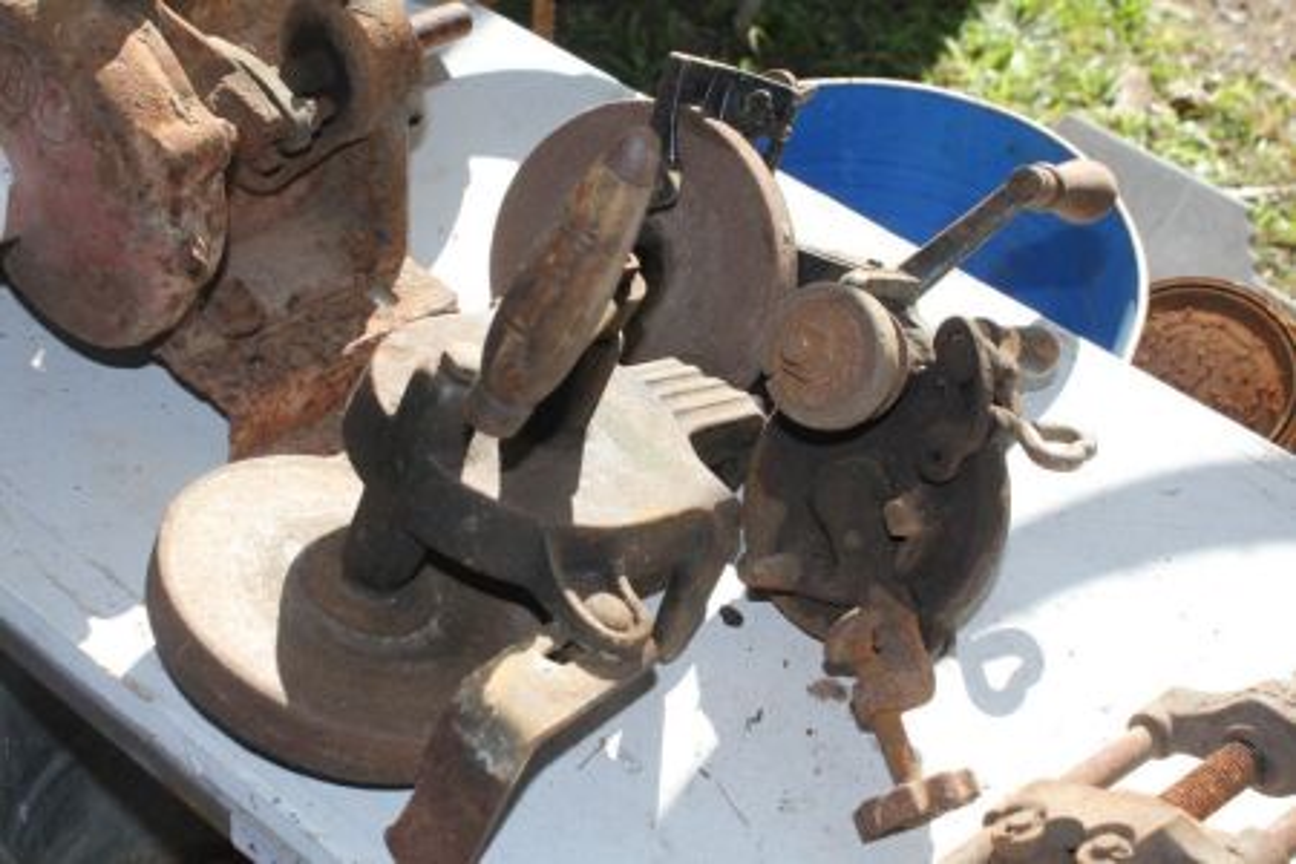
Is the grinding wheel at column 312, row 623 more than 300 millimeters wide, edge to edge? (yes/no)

no

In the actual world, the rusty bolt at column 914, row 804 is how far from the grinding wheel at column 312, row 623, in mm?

237

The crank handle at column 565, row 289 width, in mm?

30

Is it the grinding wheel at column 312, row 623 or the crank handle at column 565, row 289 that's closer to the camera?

crank handle

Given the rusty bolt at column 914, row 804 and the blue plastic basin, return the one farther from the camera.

blue plastic basin

